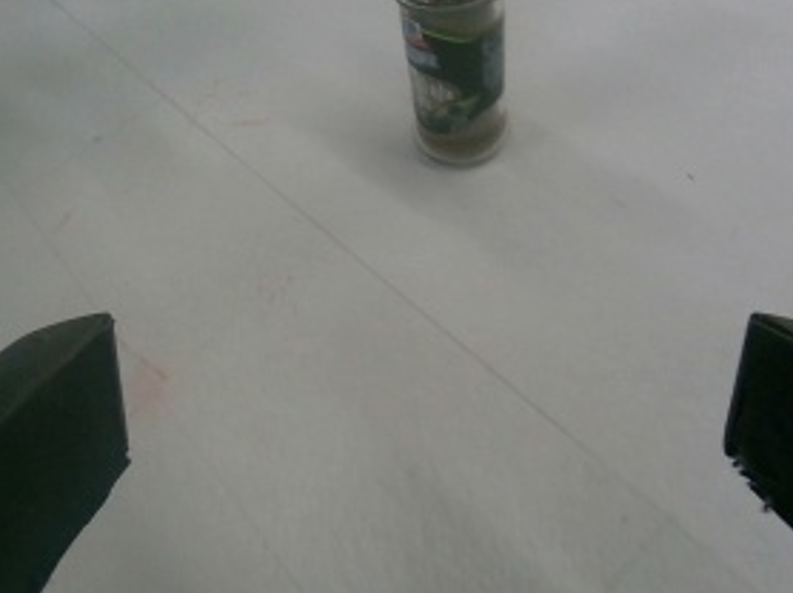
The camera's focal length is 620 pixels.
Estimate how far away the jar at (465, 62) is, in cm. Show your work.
Real span ≈ 3.6 cm
Opposite edges: (406, 62), (503, 62)
Apparent span = 503 − 406 = 97 px
Distance = focal length × real span ÷ apparent span = 620 × 3.6 ÷ 97 = 23.0 cm
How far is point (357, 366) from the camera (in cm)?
22.3
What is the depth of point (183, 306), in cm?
25.2
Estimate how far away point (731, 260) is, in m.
0.221
